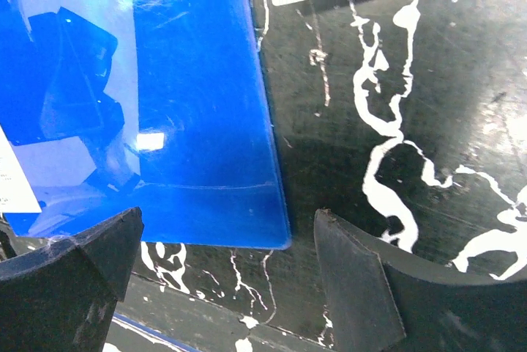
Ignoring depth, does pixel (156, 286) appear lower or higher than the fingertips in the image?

lower

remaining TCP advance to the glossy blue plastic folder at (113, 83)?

2.6 inches

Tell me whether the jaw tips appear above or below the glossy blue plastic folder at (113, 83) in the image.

below

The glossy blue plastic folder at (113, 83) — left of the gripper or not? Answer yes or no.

yes

